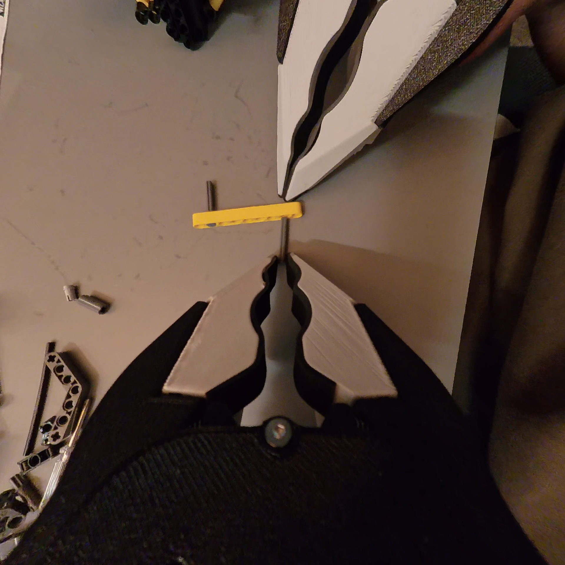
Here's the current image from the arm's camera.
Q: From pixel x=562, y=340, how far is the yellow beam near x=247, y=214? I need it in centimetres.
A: approx. 16.6 centimetres
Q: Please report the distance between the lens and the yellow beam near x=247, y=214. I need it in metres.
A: approx. 0.155 metres
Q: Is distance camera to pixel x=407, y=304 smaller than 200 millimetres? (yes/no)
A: yes
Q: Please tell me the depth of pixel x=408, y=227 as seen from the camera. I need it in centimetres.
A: approx. 15.6 centimetres
